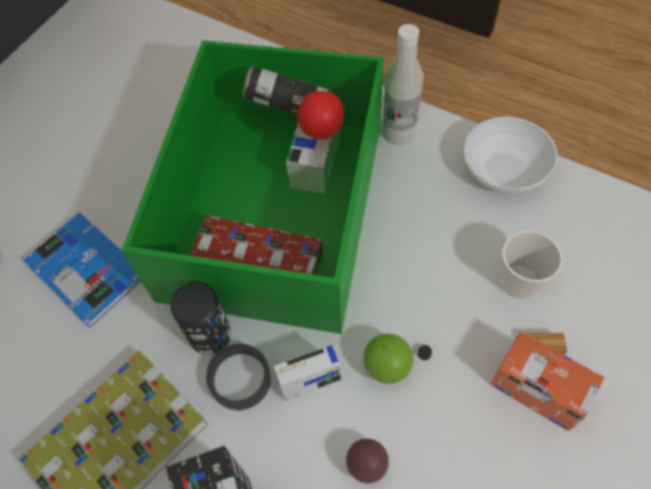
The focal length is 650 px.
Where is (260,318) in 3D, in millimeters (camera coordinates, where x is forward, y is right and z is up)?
(990, -99, -113)

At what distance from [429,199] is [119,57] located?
2.255 feet

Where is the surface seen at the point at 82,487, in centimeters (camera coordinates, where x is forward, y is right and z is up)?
(85.5, -32.4, -32.3)

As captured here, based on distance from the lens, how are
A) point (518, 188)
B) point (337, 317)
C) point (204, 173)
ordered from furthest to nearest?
1. point (204, 173)
2. point (518, 188)
3. point (337, 317)

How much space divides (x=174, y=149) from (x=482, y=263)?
508 millimetres

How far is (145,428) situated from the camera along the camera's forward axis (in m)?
0.891

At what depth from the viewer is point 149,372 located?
92.9cm

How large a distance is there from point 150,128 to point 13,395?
0.521 meters

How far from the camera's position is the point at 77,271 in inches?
40.69

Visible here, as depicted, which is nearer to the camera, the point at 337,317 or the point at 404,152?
the point at 337,317

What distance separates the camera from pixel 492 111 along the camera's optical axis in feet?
7.810

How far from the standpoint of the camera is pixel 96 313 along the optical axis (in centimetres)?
99.6

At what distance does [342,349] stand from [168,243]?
32.0cm

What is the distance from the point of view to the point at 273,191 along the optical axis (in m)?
1.108

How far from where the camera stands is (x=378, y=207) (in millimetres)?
1088

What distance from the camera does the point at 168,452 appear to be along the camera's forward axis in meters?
0.874

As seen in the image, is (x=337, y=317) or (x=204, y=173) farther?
(x=204, y=173)
